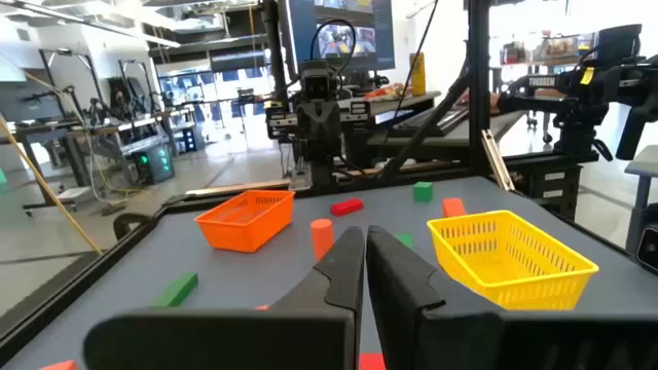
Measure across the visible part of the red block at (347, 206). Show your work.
True size: about 6.4 cm
Endpoints: (331, 212), (362, 202)
Size in pixels = sqrt((362 - 331)^2 + (212 - 202)^2) = 33 px
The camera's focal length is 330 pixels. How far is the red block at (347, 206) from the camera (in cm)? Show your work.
Distance from the camera = focal length * true size / size in pixels = 330 * 6.4 / 33 = 64.0 cm
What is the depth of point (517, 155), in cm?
79.3
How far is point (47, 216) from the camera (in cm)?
371.4
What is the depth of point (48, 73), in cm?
388.7
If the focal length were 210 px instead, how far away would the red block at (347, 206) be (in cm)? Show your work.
Distance from the camera = focal length * true size / size in pixels = 210 * 6.4 / 33 = 40.7 cm
